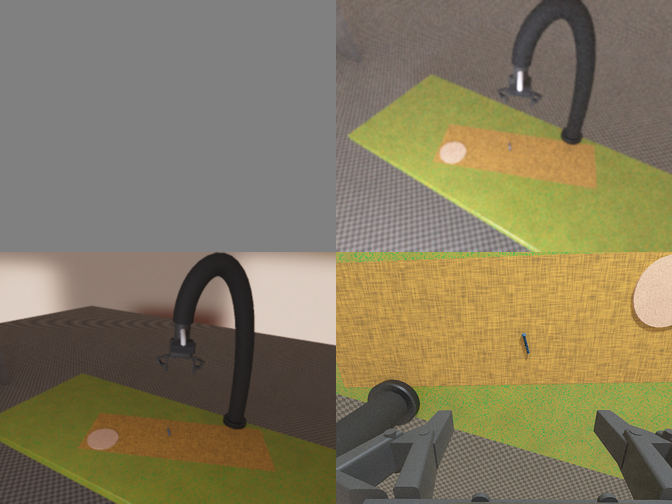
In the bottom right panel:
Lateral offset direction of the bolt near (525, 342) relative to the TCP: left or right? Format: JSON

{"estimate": "right"}

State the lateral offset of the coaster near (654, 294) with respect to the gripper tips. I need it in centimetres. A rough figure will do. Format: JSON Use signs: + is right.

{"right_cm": 22}

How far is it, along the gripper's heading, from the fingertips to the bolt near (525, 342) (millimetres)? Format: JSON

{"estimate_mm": 234}

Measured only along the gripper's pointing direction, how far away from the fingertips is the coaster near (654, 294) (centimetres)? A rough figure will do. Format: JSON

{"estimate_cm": 23}

